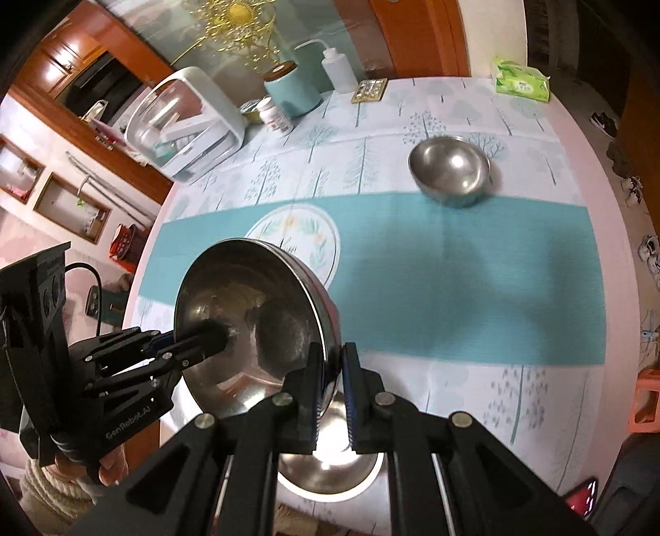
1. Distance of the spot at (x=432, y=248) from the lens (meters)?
0.303 meters.
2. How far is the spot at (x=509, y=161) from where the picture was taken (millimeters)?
290 millimeters.
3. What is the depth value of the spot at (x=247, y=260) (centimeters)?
14.0 centimeters.
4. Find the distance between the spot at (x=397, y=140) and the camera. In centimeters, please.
38.3 centimeters.
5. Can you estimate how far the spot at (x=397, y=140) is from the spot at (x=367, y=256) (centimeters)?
23.2 centimeters.
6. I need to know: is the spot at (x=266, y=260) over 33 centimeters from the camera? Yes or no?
No.
